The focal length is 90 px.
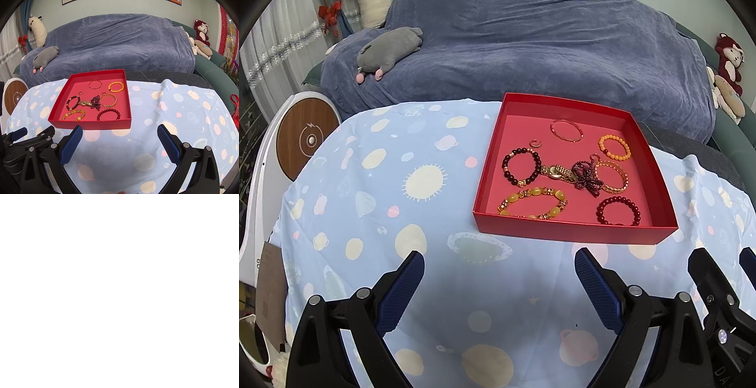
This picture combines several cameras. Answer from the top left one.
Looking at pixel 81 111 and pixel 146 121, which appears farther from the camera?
pixel 81 111

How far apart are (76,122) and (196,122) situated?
1.195 ft

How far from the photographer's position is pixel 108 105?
30.1 cm

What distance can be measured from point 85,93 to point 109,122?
191mm

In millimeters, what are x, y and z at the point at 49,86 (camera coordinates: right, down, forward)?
(-411, -83, 417)

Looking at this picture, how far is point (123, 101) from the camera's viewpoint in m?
0.307

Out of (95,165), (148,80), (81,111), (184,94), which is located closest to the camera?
(95,165)

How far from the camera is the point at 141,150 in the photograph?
7.64 inches

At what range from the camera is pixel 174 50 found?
843 millimetres

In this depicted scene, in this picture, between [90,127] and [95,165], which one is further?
[90,127]

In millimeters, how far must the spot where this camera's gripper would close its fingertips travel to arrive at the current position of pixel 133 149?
112

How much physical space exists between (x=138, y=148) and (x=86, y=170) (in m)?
0.140

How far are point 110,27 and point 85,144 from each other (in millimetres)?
1283

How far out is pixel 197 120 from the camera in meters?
0.229

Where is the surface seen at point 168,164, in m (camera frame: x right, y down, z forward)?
(0.114, 0.153, 0.158)

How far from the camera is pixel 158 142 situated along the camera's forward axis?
0.198 metres

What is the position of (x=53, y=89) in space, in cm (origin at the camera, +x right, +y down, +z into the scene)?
(-34.5, -5.7, 38.9)

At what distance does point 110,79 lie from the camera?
1.305 ft

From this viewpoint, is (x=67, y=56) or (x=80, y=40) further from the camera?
(x=80, y=40)

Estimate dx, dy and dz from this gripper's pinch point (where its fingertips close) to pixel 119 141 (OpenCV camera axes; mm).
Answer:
(-1, 66, 87)

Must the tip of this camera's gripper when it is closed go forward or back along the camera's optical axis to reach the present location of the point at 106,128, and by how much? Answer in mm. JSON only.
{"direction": "forward", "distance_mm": 106}

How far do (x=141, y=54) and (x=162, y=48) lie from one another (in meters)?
0.336

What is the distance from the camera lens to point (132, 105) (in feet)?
0.970

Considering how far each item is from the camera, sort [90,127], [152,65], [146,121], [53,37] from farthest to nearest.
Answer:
1. [53,37]
2. [152,65]
3. [146,121]
4. [90,127]

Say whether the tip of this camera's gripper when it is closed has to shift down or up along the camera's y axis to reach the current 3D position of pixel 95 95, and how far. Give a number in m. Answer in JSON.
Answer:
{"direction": "up", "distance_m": 0.056}

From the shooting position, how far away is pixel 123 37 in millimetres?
941

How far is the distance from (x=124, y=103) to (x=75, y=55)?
0.948 meters
